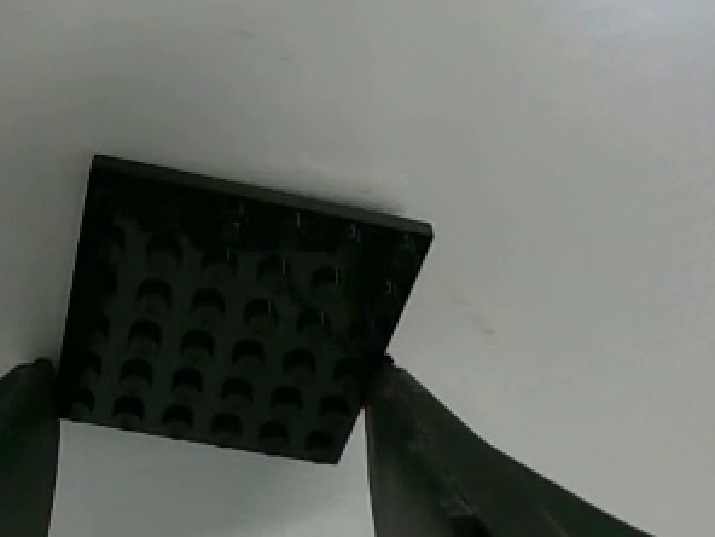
[request] In the actual world, the spot at (x=37, y=426) is how far from the spot at (x=225, y=514) in mm?
[reply] 55 millimetres.
[request] Along the viewing direction, how far away is the spot at (x=129, y=90) in mm?
[reply] 122 millimetres.
[request] Depth reading at the spot at (x=518, y=296) in mm?
[reply] 155 millimetres.
[request] distance camera the spot at (x=228, y=44)
[mm]
[reply] 122 millimetres.
